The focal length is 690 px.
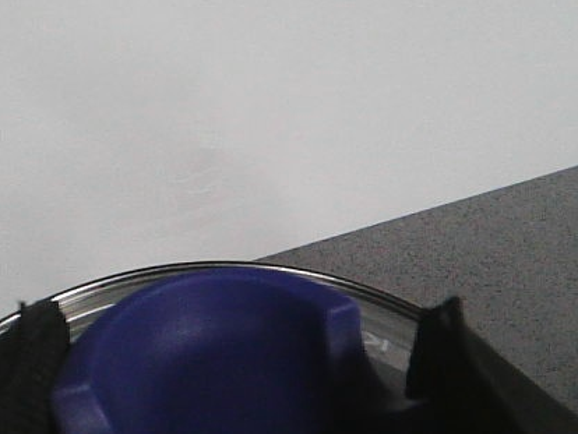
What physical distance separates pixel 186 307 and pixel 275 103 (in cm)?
32.7

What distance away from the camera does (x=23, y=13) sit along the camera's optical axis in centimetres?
32.4

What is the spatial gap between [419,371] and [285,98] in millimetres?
338

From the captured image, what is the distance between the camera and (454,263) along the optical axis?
504mm

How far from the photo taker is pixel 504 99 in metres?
0.543

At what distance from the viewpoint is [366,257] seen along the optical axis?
501 mm

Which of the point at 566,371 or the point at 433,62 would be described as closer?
the point at 566,371

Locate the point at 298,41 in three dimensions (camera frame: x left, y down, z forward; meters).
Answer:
(-0.006, -0.108, 0.417)

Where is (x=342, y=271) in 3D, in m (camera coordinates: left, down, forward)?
(-0.037, 0.037, 0.485)

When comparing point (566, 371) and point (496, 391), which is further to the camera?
point (566, 371)

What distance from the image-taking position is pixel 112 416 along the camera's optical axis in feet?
0.326

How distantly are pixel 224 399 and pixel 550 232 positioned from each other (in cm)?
48.3

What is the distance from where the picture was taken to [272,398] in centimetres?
11.1

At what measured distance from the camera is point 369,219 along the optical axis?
53.6 cm

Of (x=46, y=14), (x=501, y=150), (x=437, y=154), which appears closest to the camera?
(x=46, y=14)

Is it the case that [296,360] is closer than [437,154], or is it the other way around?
[296,360]

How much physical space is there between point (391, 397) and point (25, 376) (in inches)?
2.02

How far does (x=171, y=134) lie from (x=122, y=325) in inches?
12.00

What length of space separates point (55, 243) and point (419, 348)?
332 millimetres

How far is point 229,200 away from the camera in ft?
1.495

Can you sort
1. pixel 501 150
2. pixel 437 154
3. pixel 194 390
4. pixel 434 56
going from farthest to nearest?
pixel 501 150, pixel 437 154, pixel 434 56, pixel 194 390

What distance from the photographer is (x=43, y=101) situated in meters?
0.352

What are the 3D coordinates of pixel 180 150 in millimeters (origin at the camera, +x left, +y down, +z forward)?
(66, -41, 414)
